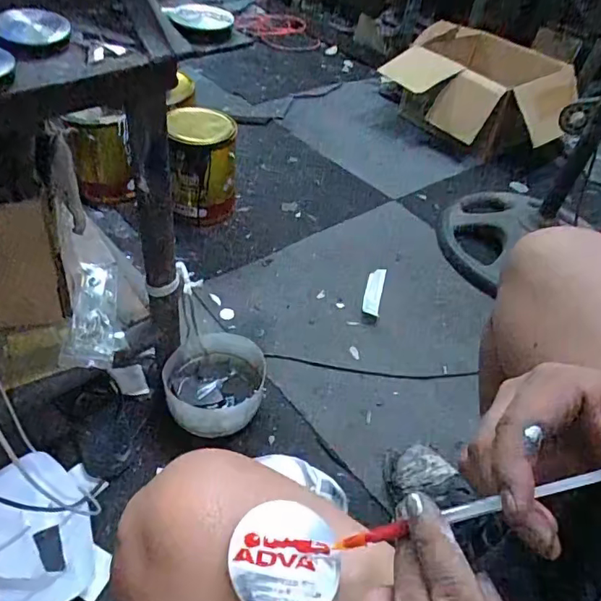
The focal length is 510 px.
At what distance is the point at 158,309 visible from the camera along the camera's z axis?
2.481ft

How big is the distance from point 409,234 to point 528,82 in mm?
672

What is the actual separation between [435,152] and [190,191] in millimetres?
777

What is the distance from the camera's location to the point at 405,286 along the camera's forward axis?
1.131 m

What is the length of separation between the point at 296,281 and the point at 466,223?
473mm

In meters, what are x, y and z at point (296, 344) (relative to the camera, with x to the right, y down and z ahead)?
(-0.009, 0.083, 0.948)

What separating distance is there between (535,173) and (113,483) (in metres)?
1.526

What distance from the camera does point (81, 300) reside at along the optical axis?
0.725 metres

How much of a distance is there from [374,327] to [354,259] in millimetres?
192

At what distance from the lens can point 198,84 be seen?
1.565 meters

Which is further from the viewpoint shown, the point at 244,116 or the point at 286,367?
the point at 244,116

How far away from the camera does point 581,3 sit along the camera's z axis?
1.836 metres

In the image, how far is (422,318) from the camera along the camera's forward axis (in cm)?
105.2

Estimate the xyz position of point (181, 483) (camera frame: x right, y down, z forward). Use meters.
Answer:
(-0.067, 0.104, 0.282)

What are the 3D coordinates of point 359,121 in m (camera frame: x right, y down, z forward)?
(0.217, -0.660, 1.893)

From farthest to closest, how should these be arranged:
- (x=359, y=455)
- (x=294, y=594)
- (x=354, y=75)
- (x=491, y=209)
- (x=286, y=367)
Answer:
(x=354, y=75), (x=491, y=209), (x=286, y=367), (x=359, y=455), (x=294, y=594)

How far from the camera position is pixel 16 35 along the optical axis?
14.88 inches

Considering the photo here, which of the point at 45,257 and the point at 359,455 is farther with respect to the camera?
the point at 359,455

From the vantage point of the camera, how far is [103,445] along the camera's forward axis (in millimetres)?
732

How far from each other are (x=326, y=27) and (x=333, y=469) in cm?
168.8

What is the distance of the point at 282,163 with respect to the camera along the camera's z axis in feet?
4.367

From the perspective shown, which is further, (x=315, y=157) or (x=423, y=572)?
(x=315, y=157)

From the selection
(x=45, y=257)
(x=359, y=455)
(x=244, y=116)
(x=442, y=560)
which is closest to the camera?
(x=442, y=560)
